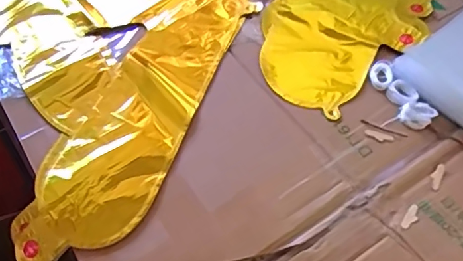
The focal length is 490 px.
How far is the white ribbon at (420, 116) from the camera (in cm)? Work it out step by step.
Opposite edges: (397, 115), (439, 115)
Real span ≈ 4.2 cm
Span in the image = 439 - 397 = 42 px
Distance = focal length * real span / span in the image = 490 * 4.2 / 42 = 49.0 cm
